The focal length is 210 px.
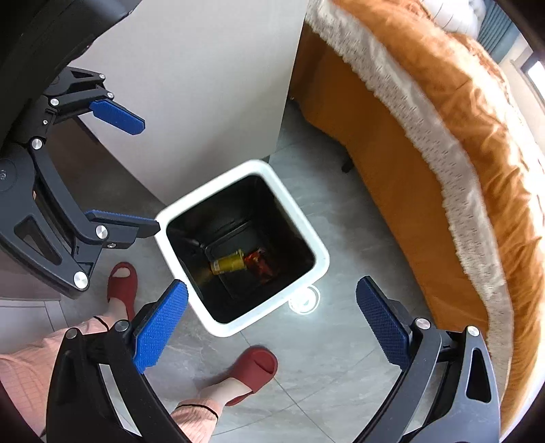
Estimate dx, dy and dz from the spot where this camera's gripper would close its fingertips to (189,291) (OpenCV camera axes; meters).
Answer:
(-0.117, 0.058, 0.140)

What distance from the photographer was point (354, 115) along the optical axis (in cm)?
41.8

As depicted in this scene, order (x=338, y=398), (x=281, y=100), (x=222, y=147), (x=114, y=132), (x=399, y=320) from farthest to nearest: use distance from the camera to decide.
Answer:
(x=338, y=398)
(x=222, y=147)
(x=281, y=100)
(x=114, y=132)
(x=399, y=320)

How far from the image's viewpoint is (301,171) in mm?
661

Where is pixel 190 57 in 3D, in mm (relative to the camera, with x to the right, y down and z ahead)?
(-99, -204, 182)

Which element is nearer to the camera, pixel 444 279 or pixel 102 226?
pixel 102 226

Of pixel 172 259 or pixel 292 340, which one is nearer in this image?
pixel 172 259

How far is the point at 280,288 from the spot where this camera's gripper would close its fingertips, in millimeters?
188

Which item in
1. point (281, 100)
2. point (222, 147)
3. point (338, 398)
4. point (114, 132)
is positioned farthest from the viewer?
point (338, 398)

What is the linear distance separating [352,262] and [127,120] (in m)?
0.633

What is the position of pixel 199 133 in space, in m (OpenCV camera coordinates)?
(-0.128, -0.161, 0.331)

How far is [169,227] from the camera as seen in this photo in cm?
30.3

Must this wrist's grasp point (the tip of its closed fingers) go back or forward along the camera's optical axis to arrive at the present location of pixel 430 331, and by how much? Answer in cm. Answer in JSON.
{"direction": "back", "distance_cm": 7.1}

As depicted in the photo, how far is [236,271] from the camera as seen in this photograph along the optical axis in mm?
545

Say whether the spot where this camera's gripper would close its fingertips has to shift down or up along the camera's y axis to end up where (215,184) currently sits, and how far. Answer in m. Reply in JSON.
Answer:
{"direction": "up", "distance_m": 0.096}

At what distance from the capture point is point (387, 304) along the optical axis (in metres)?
0.080

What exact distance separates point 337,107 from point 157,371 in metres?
0.906

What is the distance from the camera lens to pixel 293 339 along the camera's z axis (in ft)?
1.738

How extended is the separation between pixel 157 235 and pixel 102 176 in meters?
0.591

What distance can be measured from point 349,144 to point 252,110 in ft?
0.948

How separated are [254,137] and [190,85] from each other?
23.2cm

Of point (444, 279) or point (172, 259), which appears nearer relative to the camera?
point (172, 259)

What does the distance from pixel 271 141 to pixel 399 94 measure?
328 millimetres

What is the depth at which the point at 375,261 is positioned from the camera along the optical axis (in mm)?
610

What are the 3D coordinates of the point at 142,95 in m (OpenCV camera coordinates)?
(-0.163, -0.162, 0.191)

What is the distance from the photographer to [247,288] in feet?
1.767

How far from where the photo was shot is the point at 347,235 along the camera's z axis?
2.042 feet
